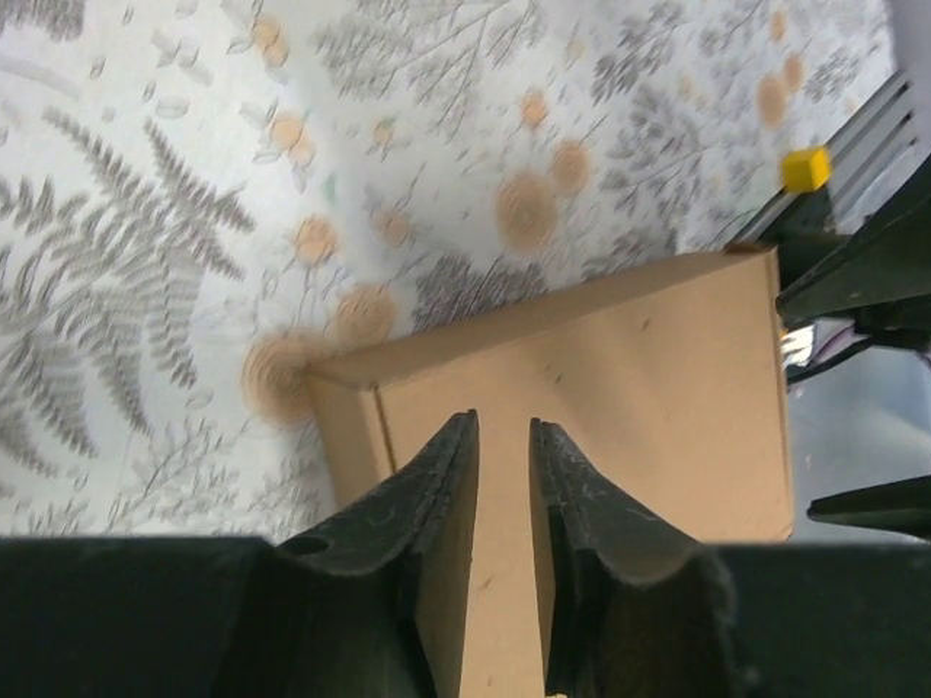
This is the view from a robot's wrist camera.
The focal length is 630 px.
(1) side-to-side offset of the paper box near 621,365 from fingertips
Tell me briefly.
Solution: It comes to 5.3cm to the right.
(2) What's the approach distance from the fingertips to the paper box near 621,365? Tell me briefly.
Solution: Around 10.0cm to go.
